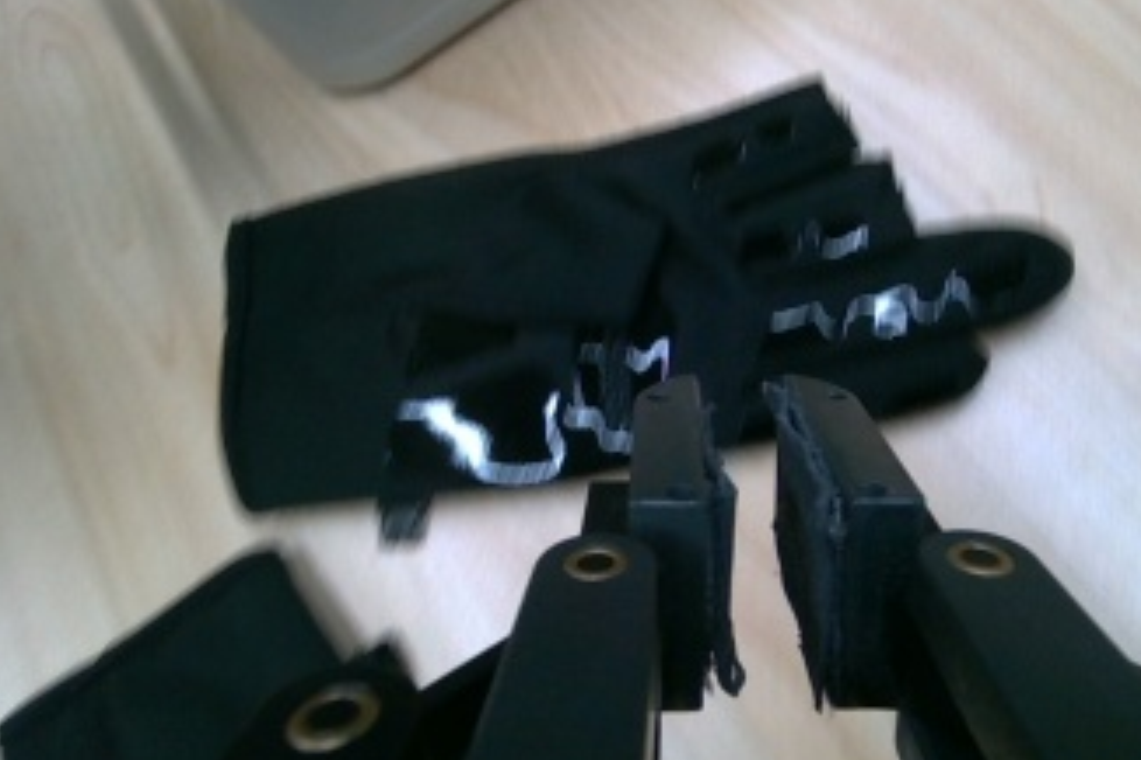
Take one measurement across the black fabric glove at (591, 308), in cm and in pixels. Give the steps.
True size ~ 18.4 cm
Edge pixels: (226, 400), (911, 229)
Size in the image = sqrt((911 - 226)**2 + (400 - 229)**2) = 706 px
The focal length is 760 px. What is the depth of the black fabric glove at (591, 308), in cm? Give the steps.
Depth = focal length * true size / size in the image = 760 * 18.4 / 706 = 19.8 cm
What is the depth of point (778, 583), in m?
0.18
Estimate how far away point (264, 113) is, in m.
0.25
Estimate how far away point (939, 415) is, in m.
0.19
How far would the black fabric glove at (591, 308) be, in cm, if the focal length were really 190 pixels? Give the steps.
Depth = focal length * true size / size in the image = 190 * 18.4 / 706 = 5.0 cm
